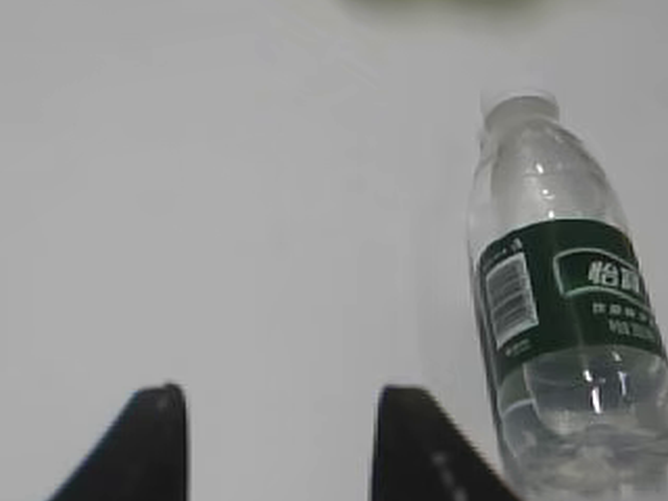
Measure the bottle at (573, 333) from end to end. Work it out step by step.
Actual span ≈ 16.4 cm
Opposite edges: (528, 91), (603, 489)
Apparent span = √((603 - 528)² + (489 - 91)²) = 405 px
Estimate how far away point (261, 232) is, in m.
0.447
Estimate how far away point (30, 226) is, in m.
0.450
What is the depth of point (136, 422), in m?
0.106
